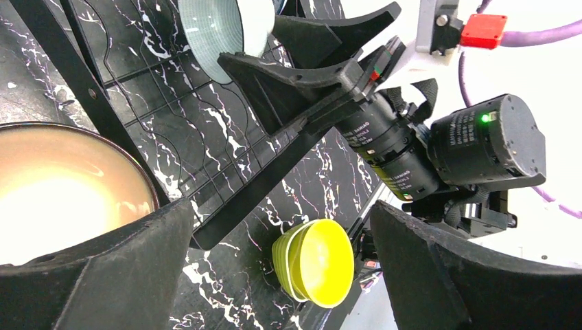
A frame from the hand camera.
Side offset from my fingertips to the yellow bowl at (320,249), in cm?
5.5 centimeters right
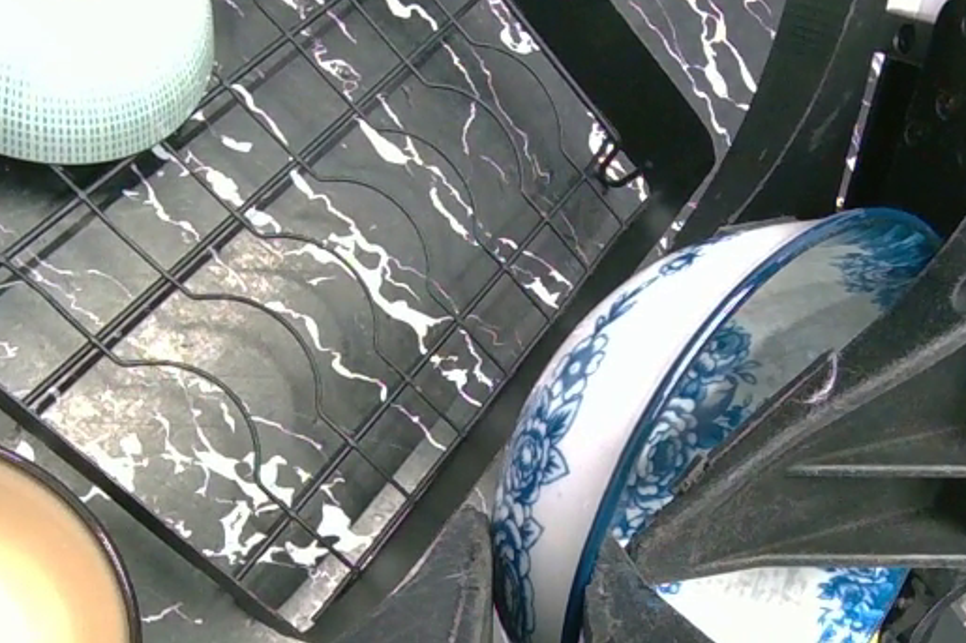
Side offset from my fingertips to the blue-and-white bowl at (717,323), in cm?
2.5 centimeters right
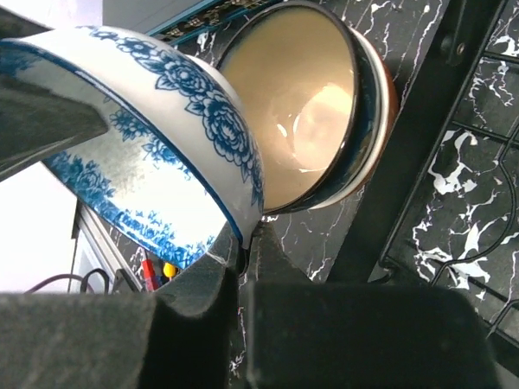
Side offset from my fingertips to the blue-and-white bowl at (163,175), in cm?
4.3 centimeters left
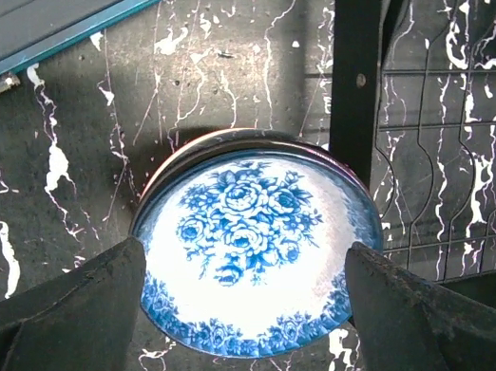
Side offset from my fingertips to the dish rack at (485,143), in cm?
19.3 centimeters right
